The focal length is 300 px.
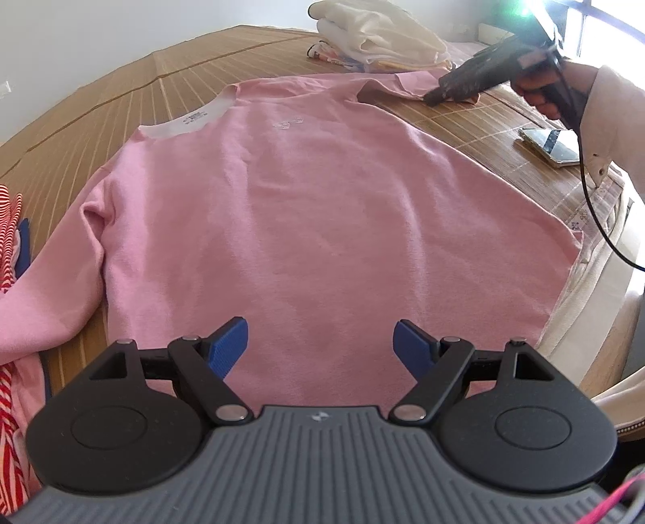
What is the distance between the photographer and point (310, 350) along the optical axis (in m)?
0.168

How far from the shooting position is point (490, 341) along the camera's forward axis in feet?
0.539

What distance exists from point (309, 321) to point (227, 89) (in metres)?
0.387

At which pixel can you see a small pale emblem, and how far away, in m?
[287, 123], 0.321 m

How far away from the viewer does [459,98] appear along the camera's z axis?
268 mm

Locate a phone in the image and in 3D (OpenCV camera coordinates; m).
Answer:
(550, 145), at (0.303, -0.141, 0.296)

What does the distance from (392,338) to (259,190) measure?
0.165 meters

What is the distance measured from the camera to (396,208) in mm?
233

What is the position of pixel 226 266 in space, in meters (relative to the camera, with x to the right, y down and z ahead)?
(-0.068, 0.010, 0.207)

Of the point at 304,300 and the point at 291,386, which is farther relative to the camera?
the point at 304,300

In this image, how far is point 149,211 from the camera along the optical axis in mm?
248

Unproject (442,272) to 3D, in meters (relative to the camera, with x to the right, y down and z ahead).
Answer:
(0.082, 0.014, 0.196)

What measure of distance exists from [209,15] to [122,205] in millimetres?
1628

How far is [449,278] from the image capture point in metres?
0.193

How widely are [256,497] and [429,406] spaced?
0.043 m

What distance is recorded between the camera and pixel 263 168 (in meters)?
0.272

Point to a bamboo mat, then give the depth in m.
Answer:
(133,81), 0.686 m

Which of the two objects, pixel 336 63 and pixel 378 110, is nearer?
pixel 378 110

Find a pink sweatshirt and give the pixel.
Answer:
(315, 210)

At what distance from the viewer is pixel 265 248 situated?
0.216 m
